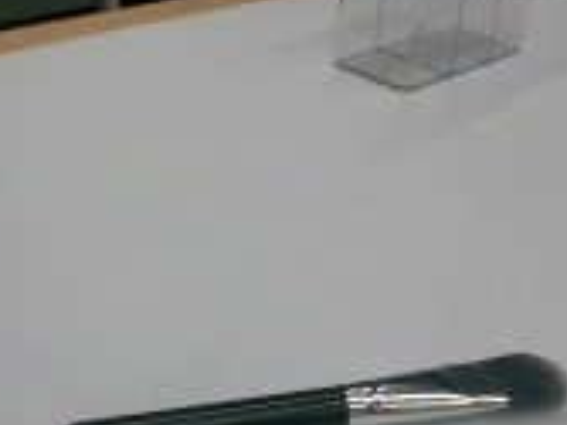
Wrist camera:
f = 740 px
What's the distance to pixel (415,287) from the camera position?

26.4 centimetres

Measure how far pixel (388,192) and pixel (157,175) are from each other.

10.1 centimetres

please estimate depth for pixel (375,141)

36.3 centimetres

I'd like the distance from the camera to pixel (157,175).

32.4 centimetres

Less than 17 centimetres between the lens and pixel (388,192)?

no

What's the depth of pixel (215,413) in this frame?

19.8 centimetres

